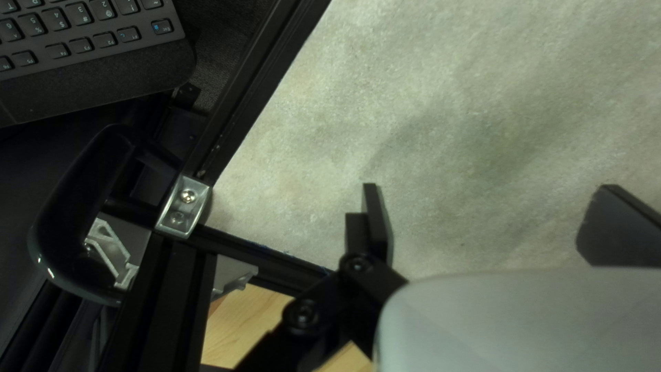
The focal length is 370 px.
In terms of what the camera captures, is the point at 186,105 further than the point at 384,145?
Yes

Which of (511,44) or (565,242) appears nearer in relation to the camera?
(511,44)

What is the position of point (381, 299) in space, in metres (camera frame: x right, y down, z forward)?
(0.013, 0.028, 0.090)

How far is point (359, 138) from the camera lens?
21.6 centimetres

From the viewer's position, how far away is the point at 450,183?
0.248 metres

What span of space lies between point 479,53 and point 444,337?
17.2 cm

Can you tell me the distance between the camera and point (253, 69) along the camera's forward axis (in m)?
0.184

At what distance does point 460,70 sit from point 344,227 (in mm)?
124

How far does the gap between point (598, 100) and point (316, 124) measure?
0.175 meters

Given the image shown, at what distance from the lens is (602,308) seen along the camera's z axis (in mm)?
72

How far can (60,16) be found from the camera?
0.289 metres

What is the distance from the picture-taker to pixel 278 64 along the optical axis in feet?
0.601

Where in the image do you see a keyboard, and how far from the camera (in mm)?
[76,41], 303 mm

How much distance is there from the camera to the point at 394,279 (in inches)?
3.98

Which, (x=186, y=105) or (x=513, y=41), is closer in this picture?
(x=513, y=41)

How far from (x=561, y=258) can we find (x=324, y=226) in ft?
0.718

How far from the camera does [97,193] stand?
0.256 metres

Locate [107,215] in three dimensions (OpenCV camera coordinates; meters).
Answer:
(-0.119, 0.015, 0.196)
